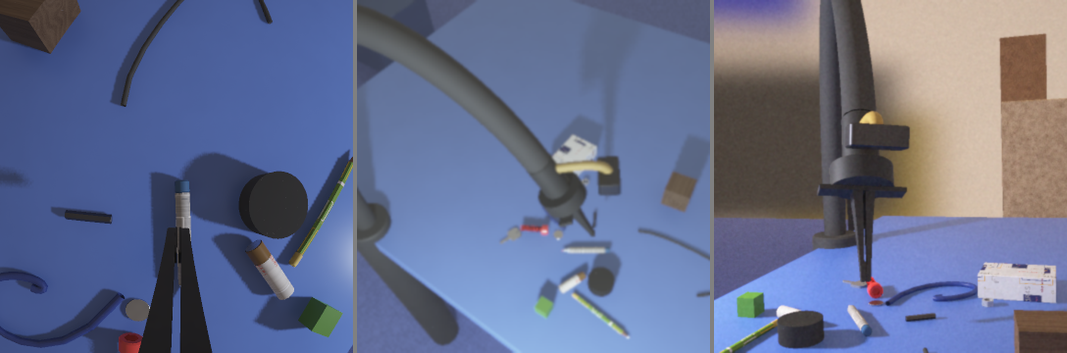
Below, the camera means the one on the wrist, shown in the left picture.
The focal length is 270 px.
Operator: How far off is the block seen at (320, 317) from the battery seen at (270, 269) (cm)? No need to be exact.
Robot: ~6 cm
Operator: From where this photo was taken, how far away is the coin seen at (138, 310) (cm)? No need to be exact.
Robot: ~17 cm
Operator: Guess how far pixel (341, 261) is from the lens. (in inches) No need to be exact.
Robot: ~8 in
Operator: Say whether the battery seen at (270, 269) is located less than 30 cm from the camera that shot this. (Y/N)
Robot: Y
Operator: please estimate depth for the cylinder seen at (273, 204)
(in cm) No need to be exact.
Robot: ~17 cm
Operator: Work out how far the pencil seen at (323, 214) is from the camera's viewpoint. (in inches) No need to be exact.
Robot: ~7 in
